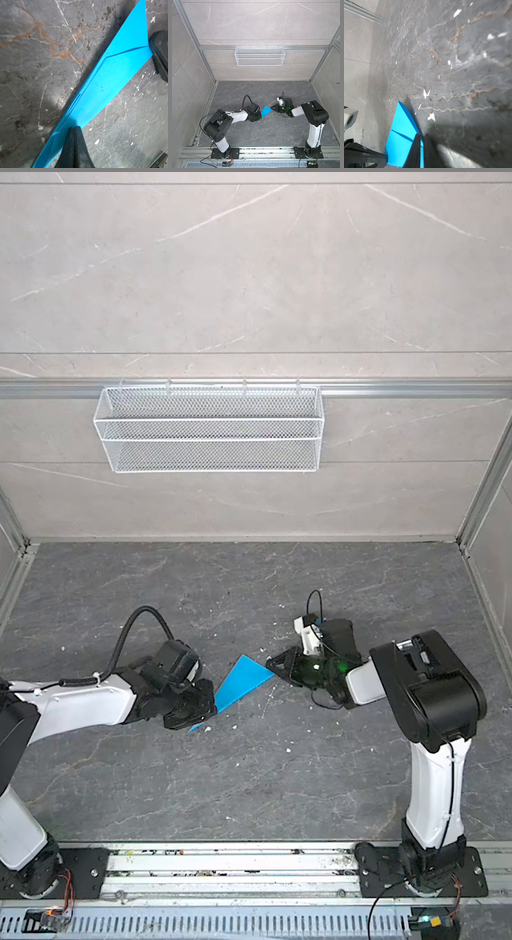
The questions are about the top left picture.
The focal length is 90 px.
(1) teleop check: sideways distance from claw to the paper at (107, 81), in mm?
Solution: right 37 millimeters
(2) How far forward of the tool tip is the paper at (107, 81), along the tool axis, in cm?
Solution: 3.0 centimeters
